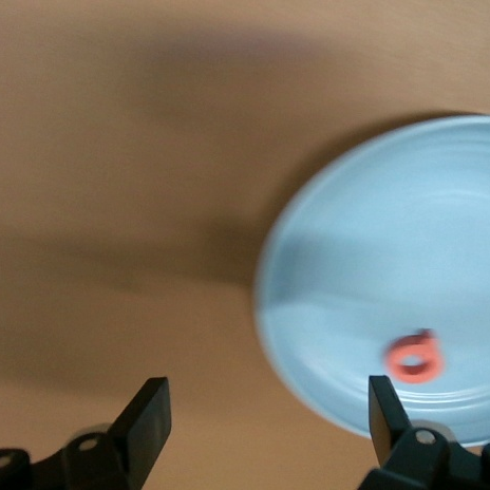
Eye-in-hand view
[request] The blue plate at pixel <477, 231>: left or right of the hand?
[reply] right
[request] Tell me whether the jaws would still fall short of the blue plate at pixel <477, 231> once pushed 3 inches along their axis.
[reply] no
